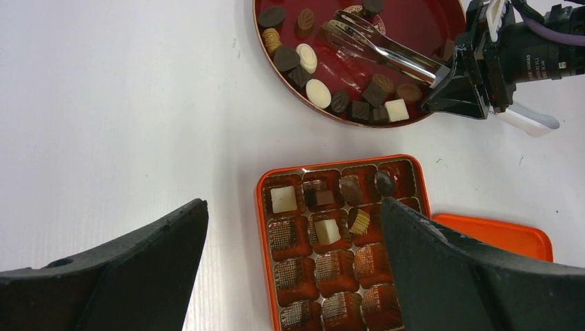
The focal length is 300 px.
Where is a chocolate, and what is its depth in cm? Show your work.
Position in the image: (271, 17)
Edges: (258, 17), (284, 17)
Apparent size = 284 − 258 = 26 px
Actual size ≈ 3.2 cm
Depth = focal length × actual size ÷ apparent size = 300 × 3.2 ÷ 26 = 36.9 cm
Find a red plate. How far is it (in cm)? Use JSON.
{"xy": [419, 22], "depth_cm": 43.2}
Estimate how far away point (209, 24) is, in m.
0.370
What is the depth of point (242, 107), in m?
0.360
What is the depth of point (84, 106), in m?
0.325
